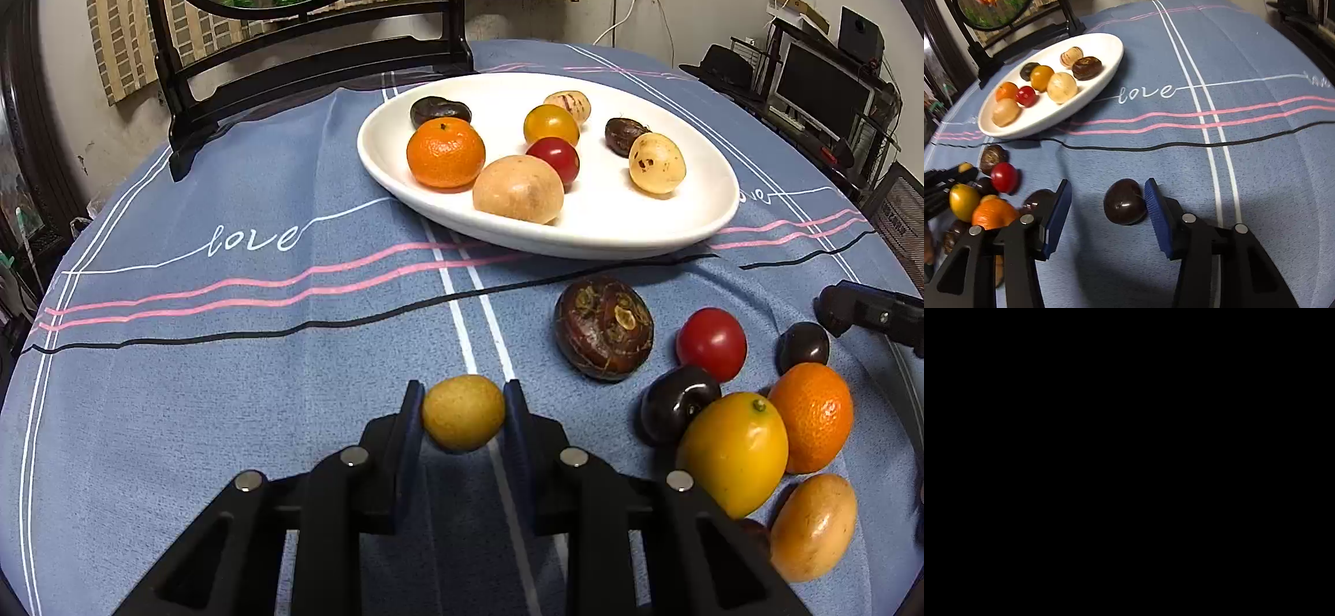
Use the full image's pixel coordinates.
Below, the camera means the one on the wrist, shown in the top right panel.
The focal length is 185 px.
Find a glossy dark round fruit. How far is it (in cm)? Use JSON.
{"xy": [1125, 206], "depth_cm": 11.1}
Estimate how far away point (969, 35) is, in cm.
40.5
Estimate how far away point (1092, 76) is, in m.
0.247
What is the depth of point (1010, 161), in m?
0.206
